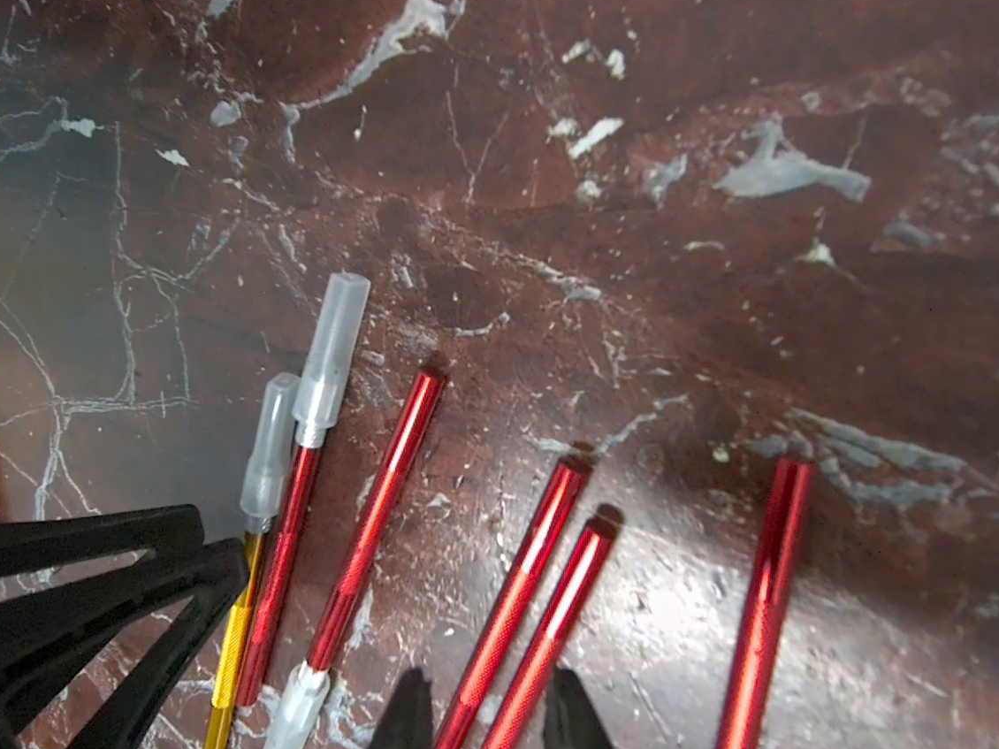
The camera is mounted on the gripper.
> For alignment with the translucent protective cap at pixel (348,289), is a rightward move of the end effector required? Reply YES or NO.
NO
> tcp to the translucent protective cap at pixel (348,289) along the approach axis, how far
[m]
0.093 meters
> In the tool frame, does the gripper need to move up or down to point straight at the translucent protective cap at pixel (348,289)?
up
